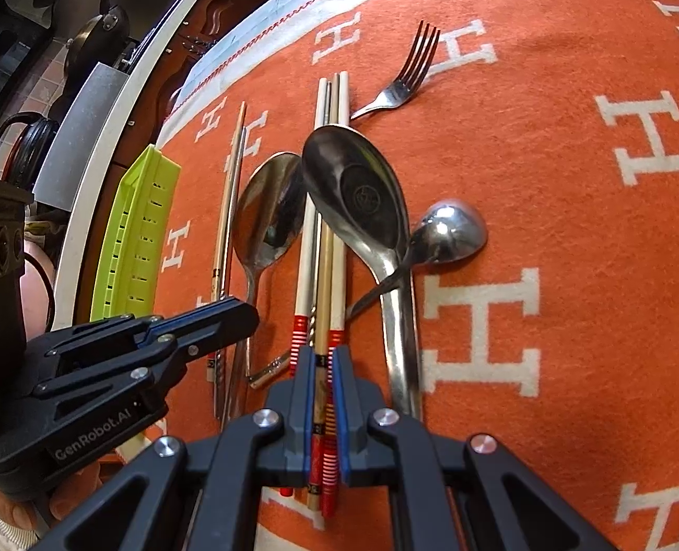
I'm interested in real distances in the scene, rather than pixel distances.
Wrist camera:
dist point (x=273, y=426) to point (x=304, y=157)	10 centimeters
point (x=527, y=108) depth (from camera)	11 centimeters
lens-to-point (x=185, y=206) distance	28 centimeters
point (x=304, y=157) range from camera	12 centimeters
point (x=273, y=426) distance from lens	8 centimeters
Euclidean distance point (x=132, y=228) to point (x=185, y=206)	6 centimeters
